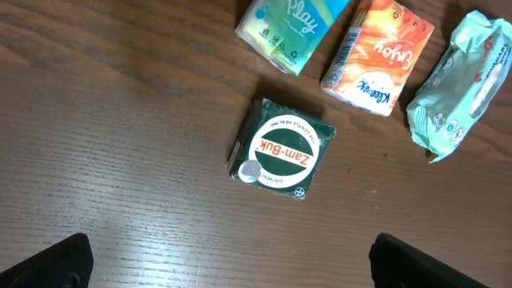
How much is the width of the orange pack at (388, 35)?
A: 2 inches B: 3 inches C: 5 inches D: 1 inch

A

